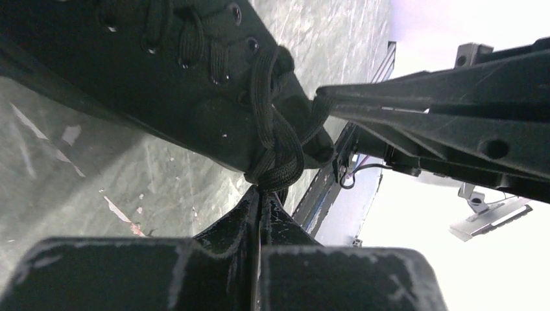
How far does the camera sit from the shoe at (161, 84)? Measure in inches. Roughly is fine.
That's 5 in.

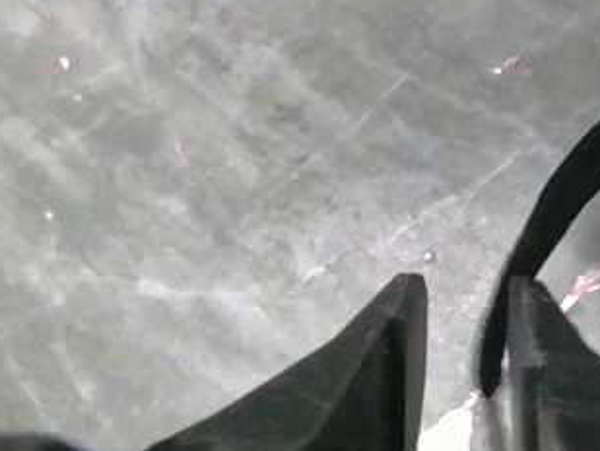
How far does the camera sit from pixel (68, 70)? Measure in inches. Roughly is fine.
That's 10 in.

